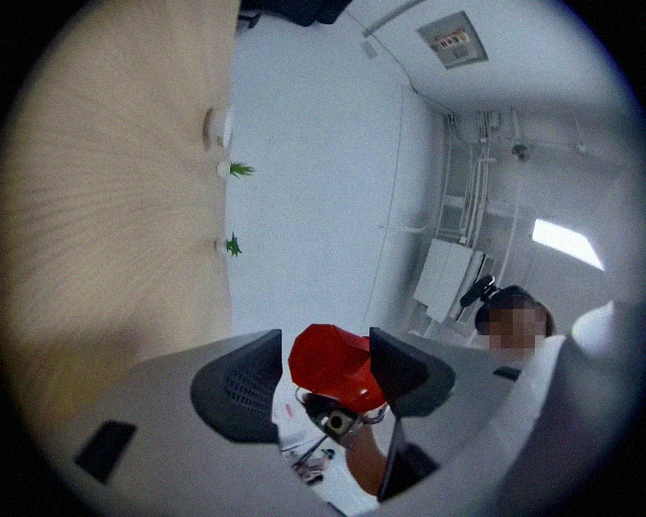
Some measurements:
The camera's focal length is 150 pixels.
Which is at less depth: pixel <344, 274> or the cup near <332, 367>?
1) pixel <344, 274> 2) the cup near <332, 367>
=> 2) the cup near <332, 367>
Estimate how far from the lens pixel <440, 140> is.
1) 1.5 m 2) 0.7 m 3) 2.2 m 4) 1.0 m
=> 1) 1.5 m
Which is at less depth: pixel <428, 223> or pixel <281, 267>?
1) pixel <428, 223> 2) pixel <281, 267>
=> 2) pixel <281, 267>
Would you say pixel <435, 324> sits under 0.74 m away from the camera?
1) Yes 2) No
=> 2) No
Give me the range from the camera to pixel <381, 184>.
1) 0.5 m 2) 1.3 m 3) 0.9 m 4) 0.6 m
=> 2) 1.3 m
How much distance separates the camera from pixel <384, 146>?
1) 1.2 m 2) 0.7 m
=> 1) 1.2 m
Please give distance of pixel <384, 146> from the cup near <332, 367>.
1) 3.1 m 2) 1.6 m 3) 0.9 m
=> 2) 1.6 m
